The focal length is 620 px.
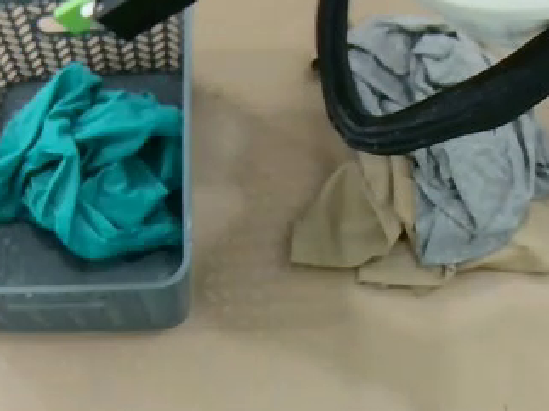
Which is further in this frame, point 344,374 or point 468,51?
point 468,51

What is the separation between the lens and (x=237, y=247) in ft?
1.850

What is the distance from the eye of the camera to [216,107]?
635 millimetres

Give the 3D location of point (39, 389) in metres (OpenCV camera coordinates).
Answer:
(-0.203, 0.157, 0.490)

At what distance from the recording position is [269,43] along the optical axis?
2.231ft

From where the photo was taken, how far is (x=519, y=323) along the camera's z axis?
21.47 inches

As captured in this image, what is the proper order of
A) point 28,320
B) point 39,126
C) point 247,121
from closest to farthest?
point 28,320, point 39,126, point 247,121

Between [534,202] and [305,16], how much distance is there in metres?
0.332

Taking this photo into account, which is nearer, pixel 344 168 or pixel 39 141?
pixel 39 141

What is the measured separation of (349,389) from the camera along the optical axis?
50.8 cm

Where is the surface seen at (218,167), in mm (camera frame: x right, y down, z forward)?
(-54, -38, 602)

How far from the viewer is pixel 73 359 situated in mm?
504

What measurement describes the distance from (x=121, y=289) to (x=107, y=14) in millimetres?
190

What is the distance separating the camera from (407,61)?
594 mm

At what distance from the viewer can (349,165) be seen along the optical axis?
58.8cm

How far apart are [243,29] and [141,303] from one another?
1.212 feet

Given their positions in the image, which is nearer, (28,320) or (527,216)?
(28,320)

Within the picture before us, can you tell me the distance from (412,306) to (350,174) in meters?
0.137

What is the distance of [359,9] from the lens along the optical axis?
0.712 meters

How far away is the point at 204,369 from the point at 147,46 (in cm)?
32.8

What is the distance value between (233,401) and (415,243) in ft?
0.693

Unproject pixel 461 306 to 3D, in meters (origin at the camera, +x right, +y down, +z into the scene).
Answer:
(0.174, 0.090, 0.550)

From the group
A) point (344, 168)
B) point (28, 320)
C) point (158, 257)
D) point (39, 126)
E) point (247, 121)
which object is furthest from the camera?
point (247, 121)
